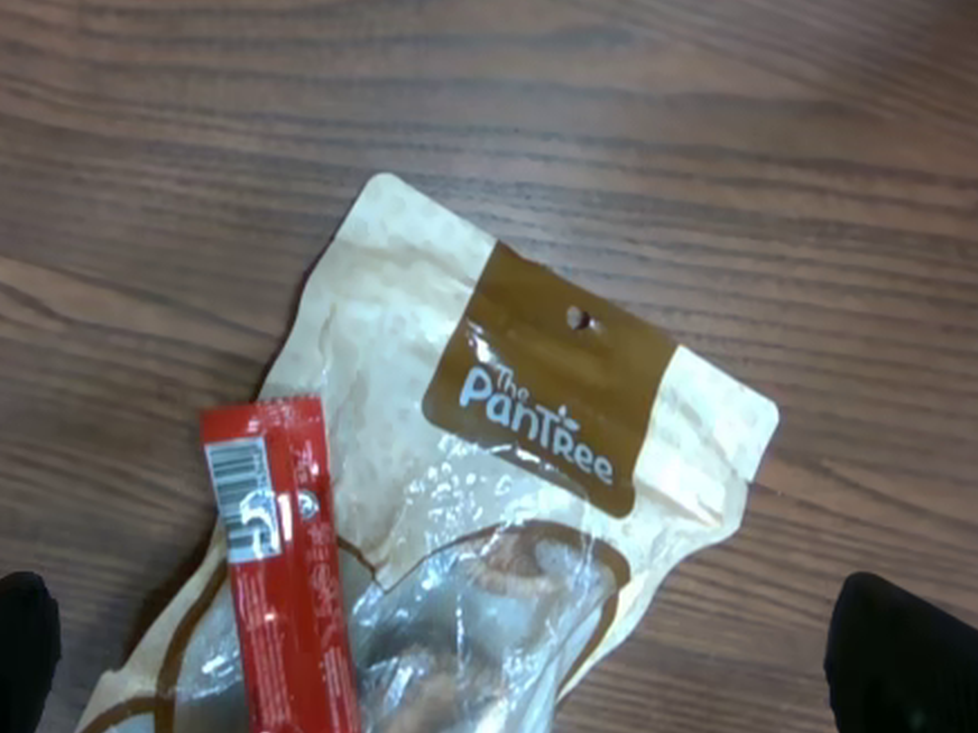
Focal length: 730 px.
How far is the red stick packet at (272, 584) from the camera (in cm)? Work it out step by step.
Actual size ≈ 2.9 cm
Edge pixels: (231, 589), (340, 576)
Size in the image = √((340 − 231)² + (589 − 576)²) = 110 px
Depth = focal length × actual size ÷ size in the image = 730 × 2.9 ÷ 110 = 19.2 cm
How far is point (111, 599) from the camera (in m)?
0.217
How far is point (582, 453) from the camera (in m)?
0.210
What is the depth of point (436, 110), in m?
0.225
